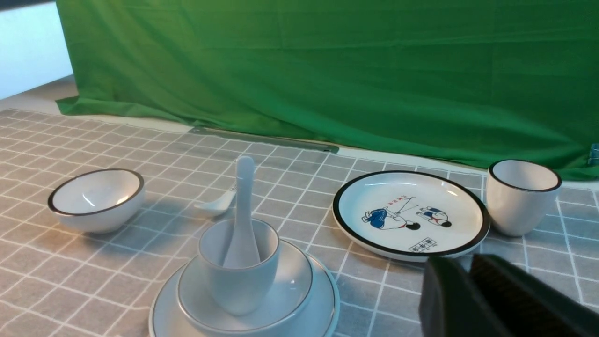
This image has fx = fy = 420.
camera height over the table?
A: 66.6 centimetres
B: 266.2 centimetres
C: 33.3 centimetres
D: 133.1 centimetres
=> C
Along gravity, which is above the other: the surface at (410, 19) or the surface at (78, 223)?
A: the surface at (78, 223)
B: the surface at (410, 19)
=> B
